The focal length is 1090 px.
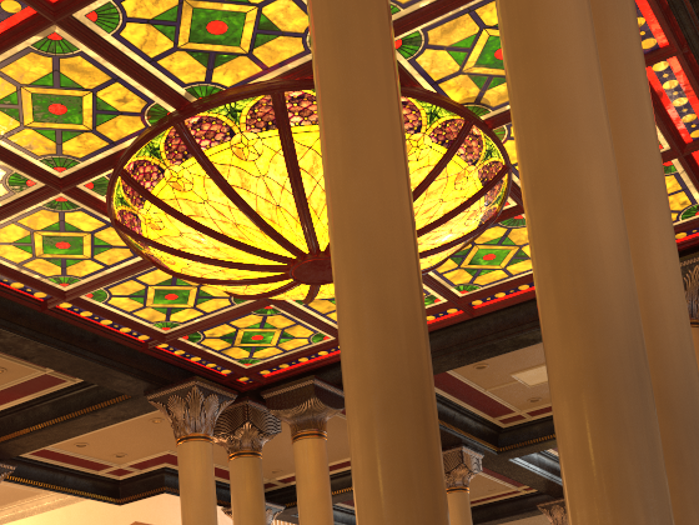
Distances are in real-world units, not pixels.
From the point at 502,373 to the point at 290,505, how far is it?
4.90 metres

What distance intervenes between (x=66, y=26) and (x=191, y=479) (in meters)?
5.21

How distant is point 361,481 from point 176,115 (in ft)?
13.0

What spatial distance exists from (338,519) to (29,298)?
8.99m

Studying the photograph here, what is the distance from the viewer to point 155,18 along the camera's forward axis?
6662 mm

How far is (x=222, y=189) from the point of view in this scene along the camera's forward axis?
297 inches

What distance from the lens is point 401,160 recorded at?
4.51 m

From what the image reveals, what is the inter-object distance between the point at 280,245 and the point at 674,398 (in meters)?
4.16

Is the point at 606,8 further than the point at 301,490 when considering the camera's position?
No

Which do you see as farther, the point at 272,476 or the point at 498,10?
the point at 272,476

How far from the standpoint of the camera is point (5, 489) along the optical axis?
49.2 ft

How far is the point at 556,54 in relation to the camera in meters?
4.12

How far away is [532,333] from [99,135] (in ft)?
15.6

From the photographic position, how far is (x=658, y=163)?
4809 millimetres

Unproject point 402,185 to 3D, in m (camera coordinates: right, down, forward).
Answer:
(0.20, -0.29, 4.46)

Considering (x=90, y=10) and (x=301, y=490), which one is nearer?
(x=90, y=10)

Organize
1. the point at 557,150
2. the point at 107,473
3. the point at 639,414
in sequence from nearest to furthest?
the point at 639,414, the point at 557,150, the point at 107,473

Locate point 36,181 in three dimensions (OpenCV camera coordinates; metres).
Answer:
(-2.17, -0.52, 8.02)

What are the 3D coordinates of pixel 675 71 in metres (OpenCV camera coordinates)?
(2.14, -1.23, 7.53)

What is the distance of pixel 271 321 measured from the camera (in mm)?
10498

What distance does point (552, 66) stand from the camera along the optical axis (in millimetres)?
4106

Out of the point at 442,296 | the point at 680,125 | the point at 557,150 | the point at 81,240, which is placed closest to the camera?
the point at 557,150

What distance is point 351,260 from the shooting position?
4.29 metres
